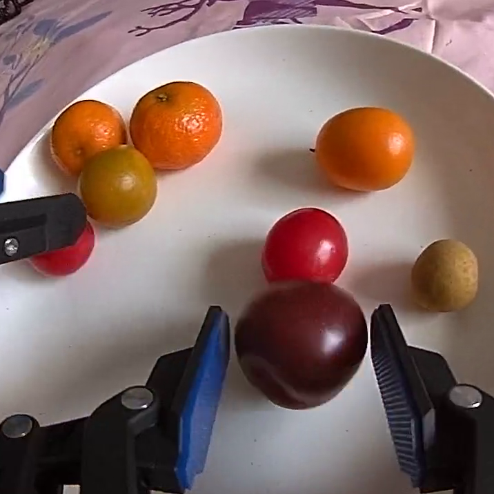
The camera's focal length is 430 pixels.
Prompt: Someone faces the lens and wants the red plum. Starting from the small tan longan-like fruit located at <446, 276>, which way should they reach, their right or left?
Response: Right

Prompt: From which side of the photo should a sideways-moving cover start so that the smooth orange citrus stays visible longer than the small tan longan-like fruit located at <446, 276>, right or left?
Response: Right

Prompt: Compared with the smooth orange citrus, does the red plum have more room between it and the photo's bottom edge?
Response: No

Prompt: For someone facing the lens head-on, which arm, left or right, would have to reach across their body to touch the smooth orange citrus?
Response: Right

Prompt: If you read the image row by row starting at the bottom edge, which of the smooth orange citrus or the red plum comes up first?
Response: The red plum

